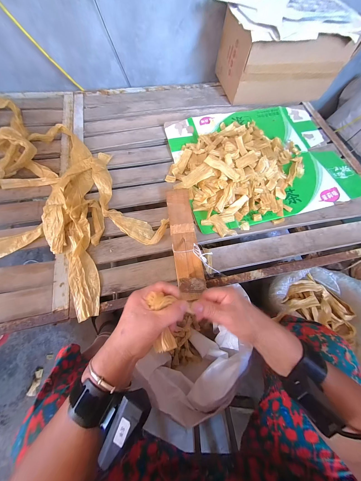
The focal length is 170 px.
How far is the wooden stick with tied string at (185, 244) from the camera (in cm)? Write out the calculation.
Opposite edges: (173, 189), (196, 298)
True span ≈ 24.0 cm
Span in the image = sqrt((196 - 173)^2 + (298 - 189)^2) = 111 px
Distance from the camera = focal length * true span / span in the image = 170 * 24.0 / 111 = 36.8 cm
